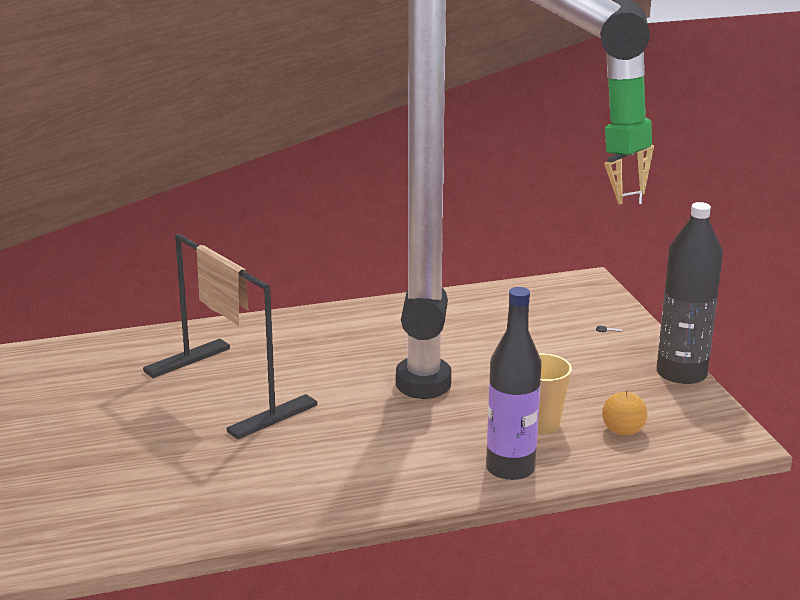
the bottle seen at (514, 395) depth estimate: 1.97m
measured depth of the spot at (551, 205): 4.84m
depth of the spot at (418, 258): 2.15m
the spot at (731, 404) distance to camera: 2.24m
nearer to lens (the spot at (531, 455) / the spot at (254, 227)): The spot at (531, 455)
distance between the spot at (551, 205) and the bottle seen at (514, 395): 2.94m
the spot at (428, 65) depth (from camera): 2.01m
